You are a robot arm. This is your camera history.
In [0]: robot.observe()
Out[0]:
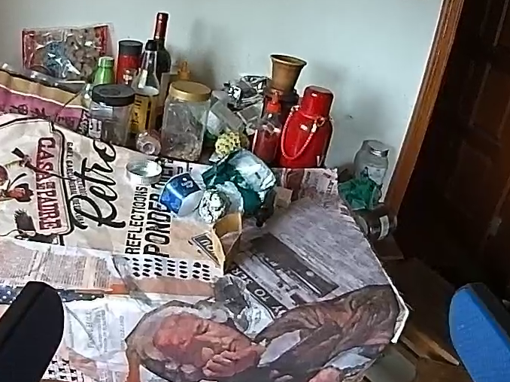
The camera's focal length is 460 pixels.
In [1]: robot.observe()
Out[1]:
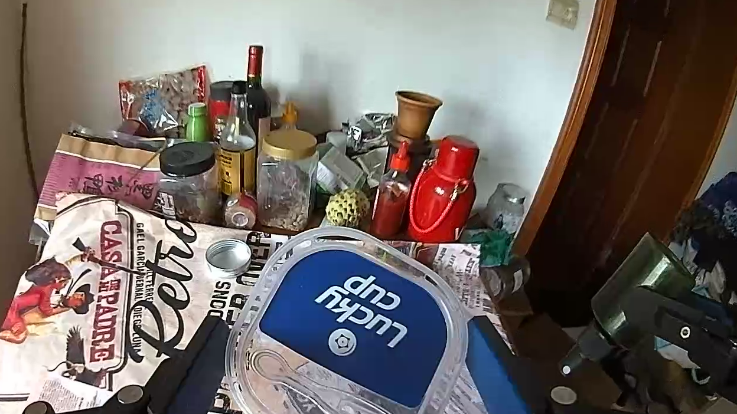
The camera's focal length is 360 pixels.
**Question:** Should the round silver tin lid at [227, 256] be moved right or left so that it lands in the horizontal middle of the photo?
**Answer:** Right.

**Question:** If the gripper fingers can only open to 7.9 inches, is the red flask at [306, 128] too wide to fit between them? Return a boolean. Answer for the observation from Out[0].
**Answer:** False

